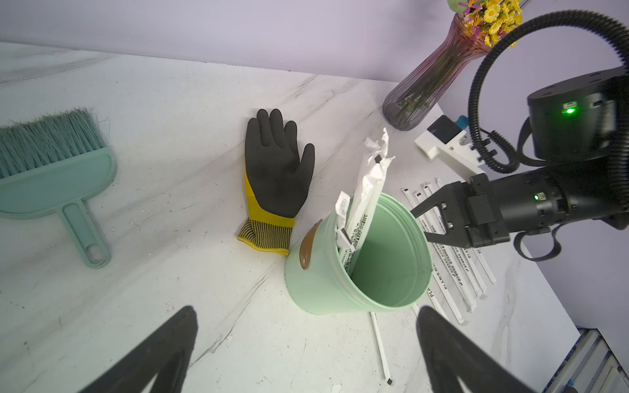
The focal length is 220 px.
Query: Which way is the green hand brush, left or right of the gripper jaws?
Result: left
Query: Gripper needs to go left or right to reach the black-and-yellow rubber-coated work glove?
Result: left
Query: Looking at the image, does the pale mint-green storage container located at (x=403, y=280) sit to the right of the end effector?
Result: yes
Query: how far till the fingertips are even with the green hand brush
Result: approx. 18.6 cm
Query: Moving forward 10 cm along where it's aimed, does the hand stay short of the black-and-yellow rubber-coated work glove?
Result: yes
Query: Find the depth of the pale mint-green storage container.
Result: approx. 22.7 cm
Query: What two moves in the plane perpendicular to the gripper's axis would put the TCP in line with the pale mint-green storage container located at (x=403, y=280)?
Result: right 9.6 cm, then down 8.9 cm
